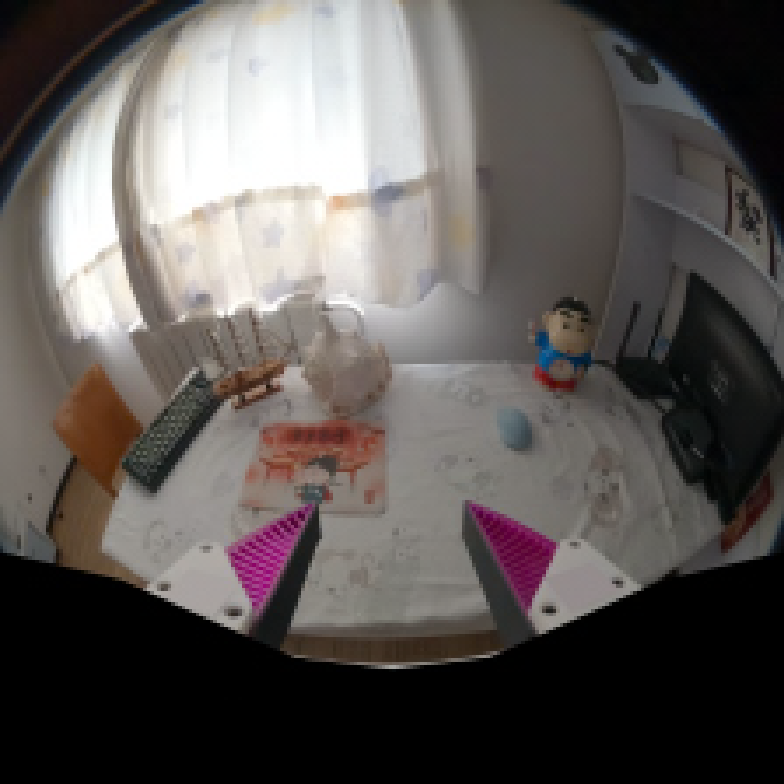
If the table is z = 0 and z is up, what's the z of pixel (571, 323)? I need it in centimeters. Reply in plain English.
It's 18.7 centimetres up.
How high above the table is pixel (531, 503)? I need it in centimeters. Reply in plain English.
Its height is 0.0 centimetres.
